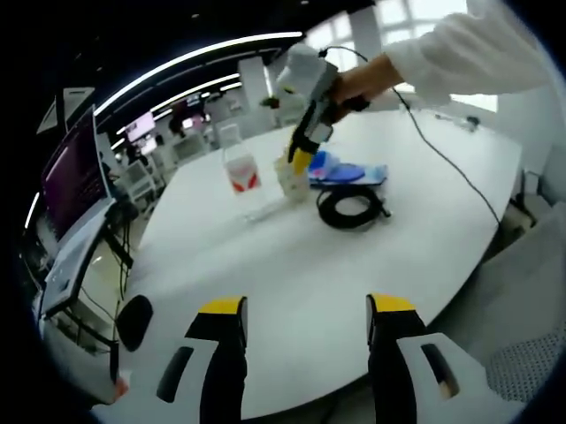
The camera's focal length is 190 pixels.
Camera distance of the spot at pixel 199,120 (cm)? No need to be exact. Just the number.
263
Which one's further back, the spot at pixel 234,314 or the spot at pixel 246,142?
spot at pixel 246,142
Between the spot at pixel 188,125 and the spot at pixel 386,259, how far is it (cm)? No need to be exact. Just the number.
359
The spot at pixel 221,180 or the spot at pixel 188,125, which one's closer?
spot at pixel 221,180
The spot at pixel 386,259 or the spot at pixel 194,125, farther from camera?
spot at pixel 194,125
